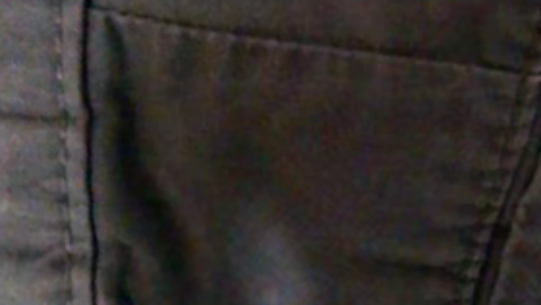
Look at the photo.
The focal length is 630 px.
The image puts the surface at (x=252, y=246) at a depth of 0.09 m.
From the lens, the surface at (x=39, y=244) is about 0.10 m away.
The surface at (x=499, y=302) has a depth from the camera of 0.09 m.
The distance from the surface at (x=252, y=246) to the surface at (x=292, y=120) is 0.02 m.
